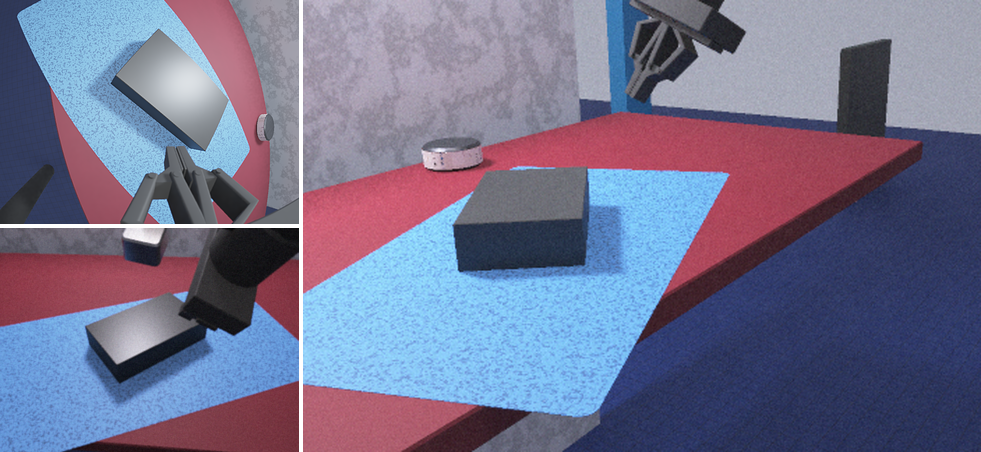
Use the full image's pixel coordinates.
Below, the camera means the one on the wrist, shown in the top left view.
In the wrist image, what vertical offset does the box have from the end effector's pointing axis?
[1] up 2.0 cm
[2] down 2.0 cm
1
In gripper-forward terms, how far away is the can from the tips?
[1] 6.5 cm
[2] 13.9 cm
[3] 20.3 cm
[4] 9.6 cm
3
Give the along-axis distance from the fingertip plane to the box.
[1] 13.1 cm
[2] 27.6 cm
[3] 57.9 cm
1
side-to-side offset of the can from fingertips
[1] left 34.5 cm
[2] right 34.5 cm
2
